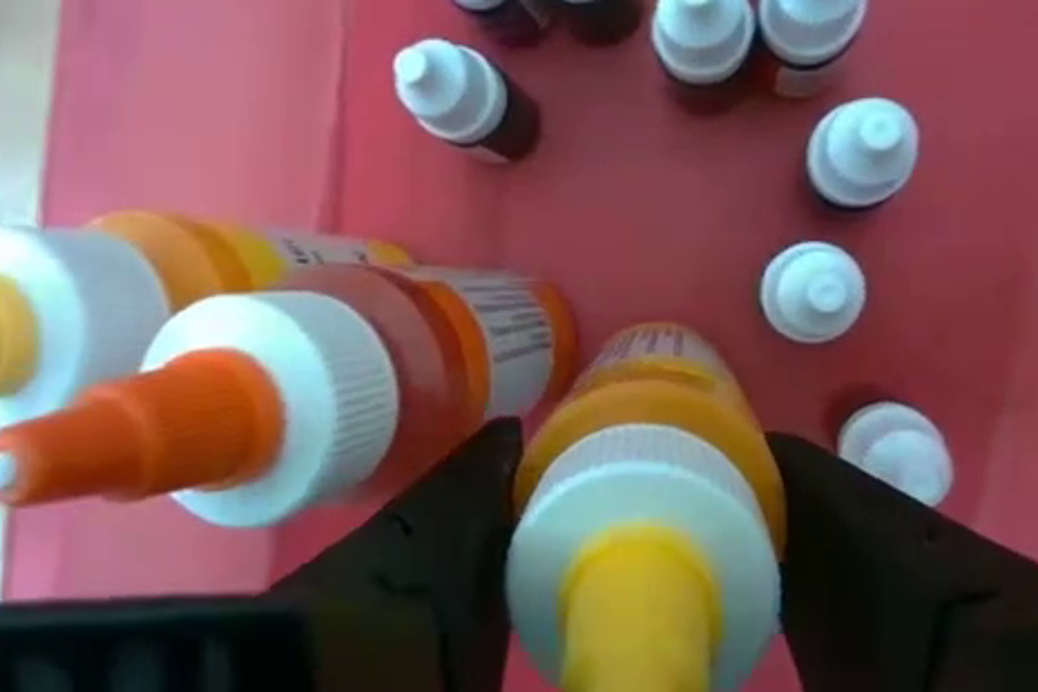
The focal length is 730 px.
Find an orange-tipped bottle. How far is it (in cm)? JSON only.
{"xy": [239, 402], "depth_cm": 7.6}
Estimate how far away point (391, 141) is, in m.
0.182
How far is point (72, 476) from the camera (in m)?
0.064
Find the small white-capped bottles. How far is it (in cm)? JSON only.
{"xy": [815, 289], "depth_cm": 12.3}
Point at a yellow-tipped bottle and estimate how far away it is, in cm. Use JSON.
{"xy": [646, 521], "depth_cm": 7.1}
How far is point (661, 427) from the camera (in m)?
0.081
